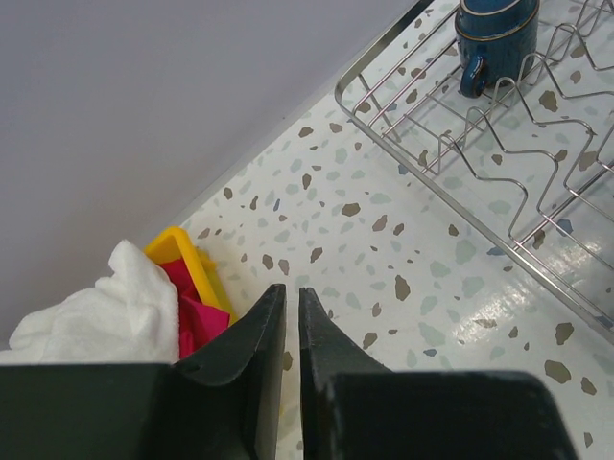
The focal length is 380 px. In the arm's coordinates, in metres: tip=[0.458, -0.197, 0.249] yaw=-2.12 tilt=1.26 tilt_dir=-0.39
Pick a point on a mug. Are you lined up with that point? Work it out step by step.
Mug: at (495, 29)
Going straight down, the gripper lands at: (412, 345)
Error right in the picture ≈ 0.110 m
Error up in the picture ≈ 0.232 m
Picture right, in the arm's axes = (cos(yaw), sin(yaw)) = (cos(-2.12), sin(-2.12)) = (-0.522, -0.853)
Picture up, in the arm's axes = (-sin(yaw), cos(yaw)) = (0.853, -0.522)
Move = error right · picture right + error up · picture up = 0.110 · (-0.522, -0.853) + 0.232 · (0.853, -0.522) = (0.140, -0.215) m
Goal = tip + move = (0.458, -0.197) + (0.140, -0.215) = (0.598, -0.412) m
Distance to move = √(0.140² + (-0.215)²) = 0.257 m
Lined up (within 0.02 m)? 0.257 ≥ 0.02, so no
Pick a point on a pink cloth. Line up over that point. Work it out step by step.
Pink cloth: at (203, 321)
Going straight down, the gripper lands at: (412, 345)
Error right in the picture ≈ -0.172 m
Error up in the picture ≈ 0.021 m
Picture right, in the arm's axes = (cos(yaw), sin(yaw)) = (cos(-2.12), sin(-2.12)) = (-0.522, -0.853)
Picture up, in the arm's axes = (-sin(yaw), cos(yaw)) = (0.853, -0.522)
Move = error right · picture right + error up · picture up = -0.172 · (-0.522, -0.853) + 0.021 · (0.853, -0.522) = (0.108, 0.136) m
Goal = tip + move = (0.458, -0.197) + (0.108, 0.136) = (0.566, -0.061) m
Distance to move = √(0.108² + 0.136²) = 0.174 m
Lined up to begin with (within 0.02 m)? 0.174 ≥ 0.02, so no
